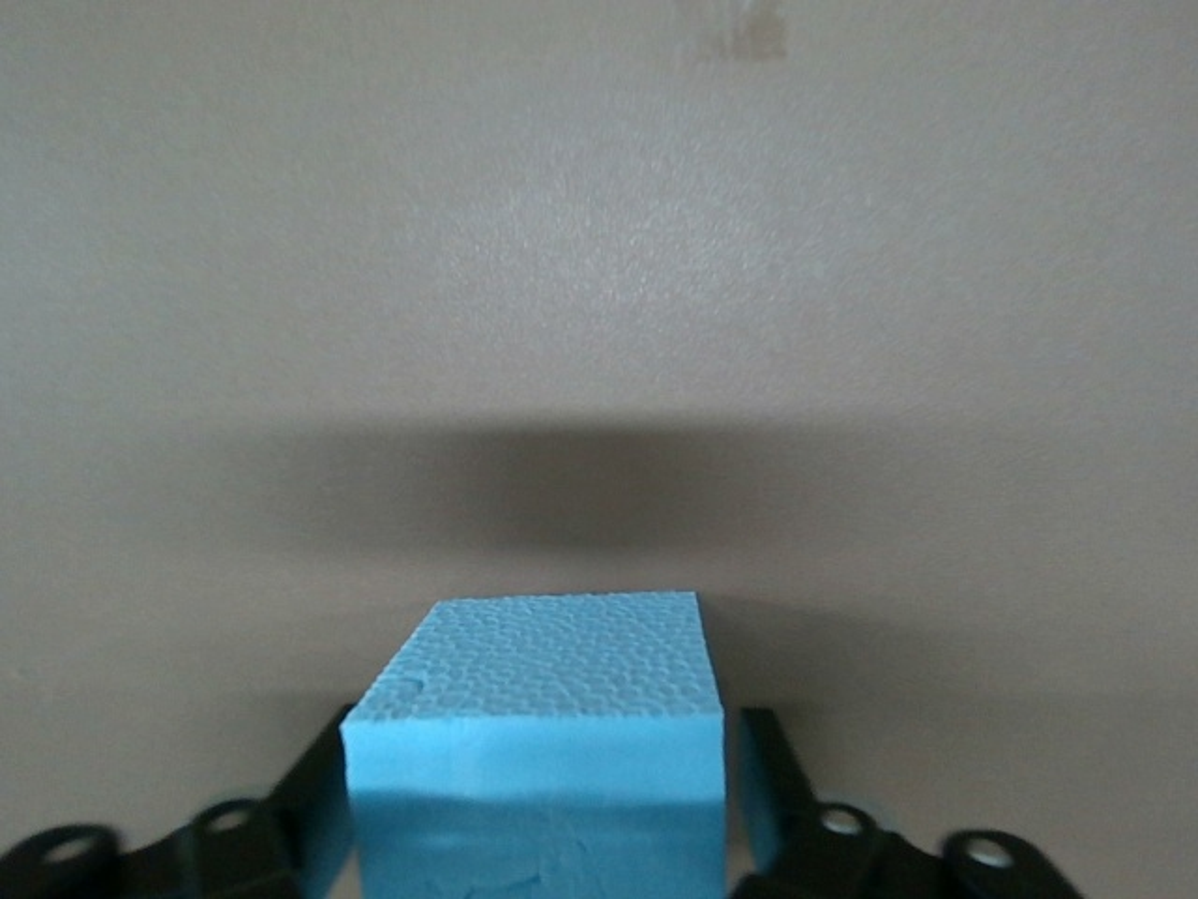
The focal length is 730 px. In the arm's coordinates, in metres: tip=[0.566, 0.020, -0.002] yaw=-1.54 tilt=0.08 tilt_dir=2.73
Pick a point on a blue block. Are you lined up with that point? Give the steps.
Blue block: at (534, 750)
Where the gripper would land: (560, 727)
Error right in the picture ≈ 0.002 m
Error up in the picture ≈ 0.026 m (measured parallel to the ground, though from here the point appears below the landing spot)
Picture right, in the arm's axes = (cos(yaw), sin(yaw)) = (cos(-1.54), sin(-1.54)) = (0.031, -1.000)
Picture up, in the arm's axes = (-sin(yaw), cos(yaw)) = (1.000, 0.031)
Move = error right × picture right + error up × picture up = 0.002 × (0.031, -1.000) + 0.026 × (1.000, 0.031) = (0.026, -0.001) m
Target = tip + move = (0.566, 0.020) + (0.026, -0.001) = (0.592, 0.019) m
Length of the move = √(0.026² + (-0.001)²) = 0.026 m
Lined up (within 0.02 m)? 0.026 ≥ 0.02, so no
